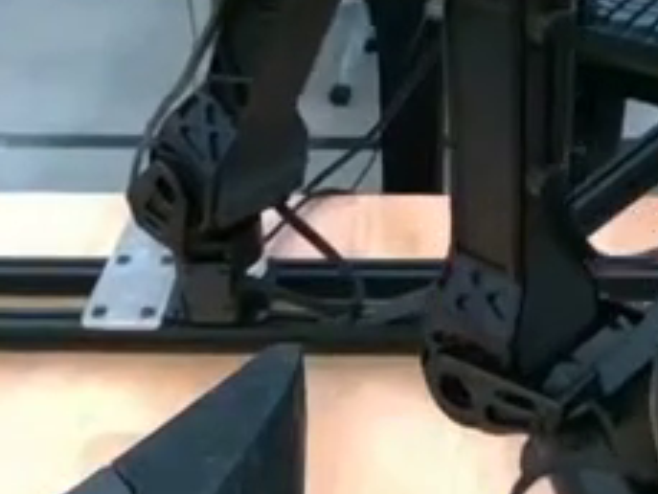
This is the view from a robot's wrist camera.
**Judging by depth only, is pixel (x=110, y=173) nearer to the viewer than pixel (x=122, y=475)? Write 1 for yes and 0 for no.**
0

**Which of these two is further from the camera: pixel (x=300, y=87), pixel (x=214, y=489)?**
pixel (x=300, y=87)

**Please tell me the depth of pixel (x=208, y=403) as seen from the camera. No need to be exact. Don't use digits.**
nine centimetres

**What distance separates pixel (x=469, y=346) from the camera? No need to be exact. Don't use digits.**
thirty-eight centimetres

**the depth at pixel (x=538, y=1)? No need to be exact. Don't use digits.**
thirty-one centimetres

**how far away is pixel (x=110, y=173) from pixel (x=538, y=1)
No need to be exact. Don't use digits.**
two hundred twenty-one centimetres

